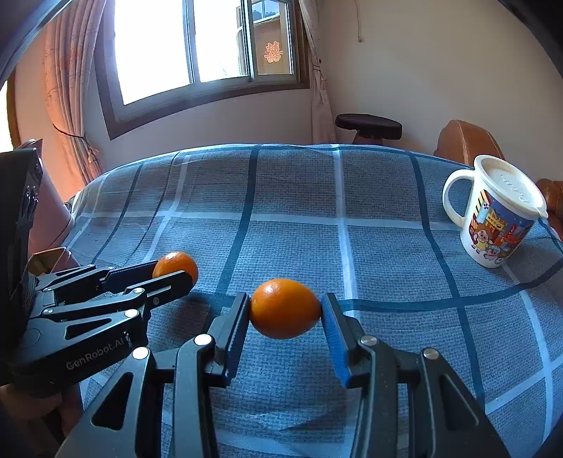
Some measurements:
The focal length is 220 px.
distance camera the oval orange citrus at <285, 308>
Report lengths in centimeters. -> It's about 10.5cm away.
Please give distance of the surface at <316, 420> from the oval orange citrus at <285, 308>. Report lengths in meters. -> Close to 0.073m.
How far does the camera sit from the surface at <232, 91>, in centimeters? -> The camera is 120.0cm from the surface at <232, 91>.
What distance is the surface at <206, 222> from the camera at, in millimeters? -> Roughly 237mm from the viewpoint.
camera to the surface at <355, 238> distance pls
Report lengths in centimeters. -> Roughly 20.9cm from the viewpoint.
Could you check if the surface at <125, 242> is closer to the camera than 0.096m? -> nope
